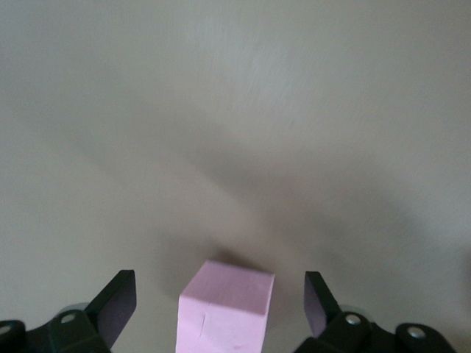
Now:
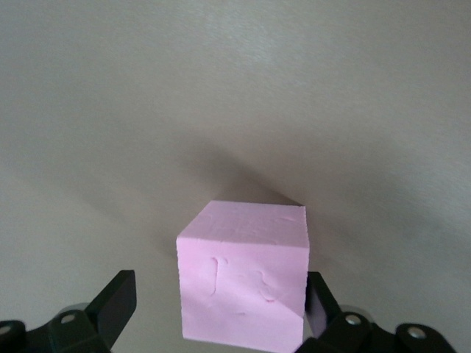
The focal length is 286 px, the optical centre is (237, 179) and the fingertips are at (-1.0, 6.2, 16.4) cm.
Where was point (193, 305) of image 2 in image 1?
[185, 342]
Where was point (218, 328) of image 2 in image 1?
out of view
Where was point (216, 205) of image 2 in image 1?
[210, 266]
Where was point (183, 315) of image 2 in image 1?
[177, 347]
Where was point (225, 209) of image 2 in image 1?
[215, 272]
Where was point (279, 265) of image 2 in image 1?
[245, 325]
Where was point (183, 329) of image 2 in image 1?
out of view
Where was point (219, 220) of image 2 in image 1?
[210, 283]
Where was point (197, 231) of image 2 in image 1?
[194, 291]
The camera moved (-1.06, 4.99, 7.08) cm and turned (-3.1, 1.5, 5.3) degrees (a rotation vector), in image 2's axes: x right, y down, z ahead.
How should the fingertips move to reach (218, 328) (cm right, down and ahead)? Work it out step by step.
Match in image 1: out of view, so can't triangulate
Estimated depth ≈ 14.7 cm
Right of the camera = (x − centre x) × depth / focal length = (218 − 237) × 14.7 / 286 = -1.0 cm
Down from the camera = (y − centre y) × depth / focal length = (328 − 179) × 14.7 / 286 = 7.7 cm
Offset = (right, down, depth) − fingertips = (-1.0, 7.7, 14.7) − (-1.0, 6.2, 16.4) = (0.0, 1.5, -1.7) cm
Between the fingers? maybe
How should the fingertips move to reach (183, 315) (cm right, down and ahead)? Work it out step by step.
Match in image 1: (177, 347)
Lens distortion: small, but there's too little parallax to triangulate reliably
Estimated depth ≈ 14.9 cm
Right of the camera = (x − centre x) × depth / focal length = (183 − 237) × 14.9 / 286 = -2.8 cm
Down from the camera = (y − centre y) × depth / focal length = (315 − 179) × 14.9 / 286 = 7.1 cm
Offset = (right, down, depth) − fingertips = (-2.8, 7.1, 14.9) − (-1.0, 6.2, 16.4) = (-1.8, 0.9, -1.5) cm
Between the fingers? yes
